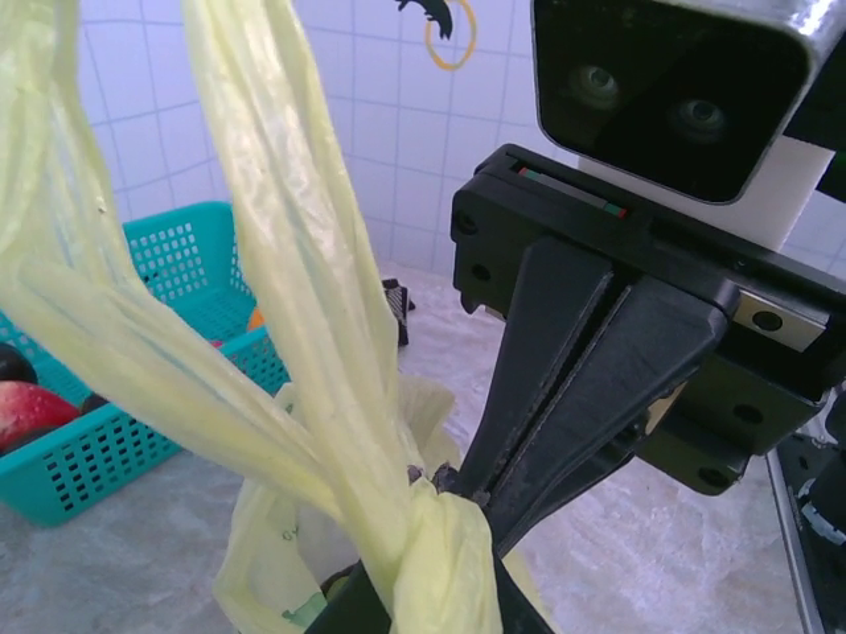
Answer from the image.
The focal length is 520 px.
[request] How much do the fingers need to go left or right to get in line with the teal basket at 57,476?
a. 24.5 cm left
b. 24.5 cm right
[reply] a
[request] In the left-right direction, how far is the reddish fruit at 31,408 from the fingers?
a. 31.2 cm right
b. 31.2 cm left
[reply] b
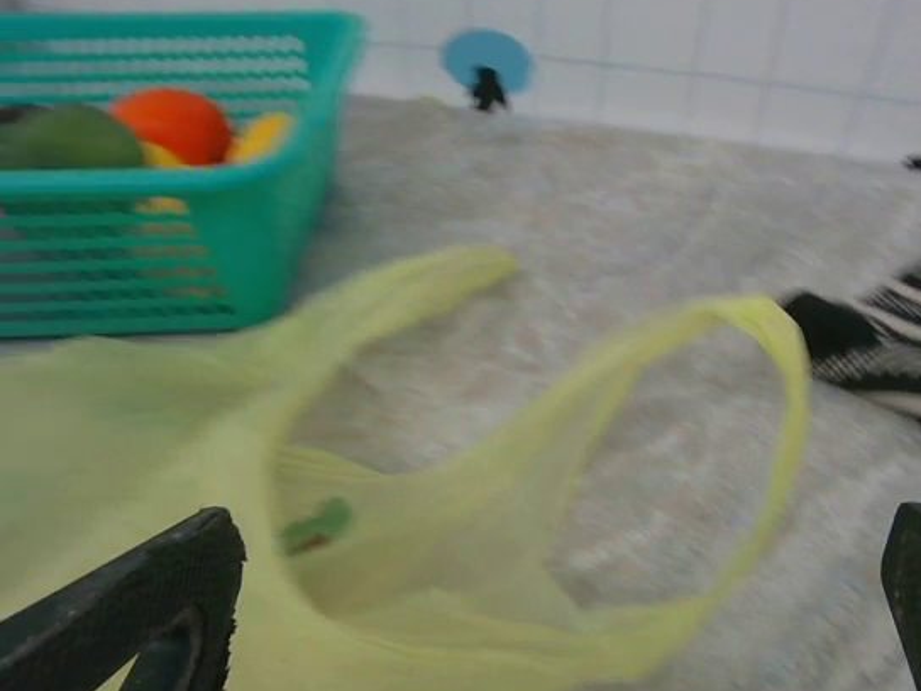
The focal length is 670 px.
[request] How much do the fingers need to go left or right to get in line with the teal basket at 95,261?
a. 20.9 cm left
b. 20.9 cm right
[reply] a
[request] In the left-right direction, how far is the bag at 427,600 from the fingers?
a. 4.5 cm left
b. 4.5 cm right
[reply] a
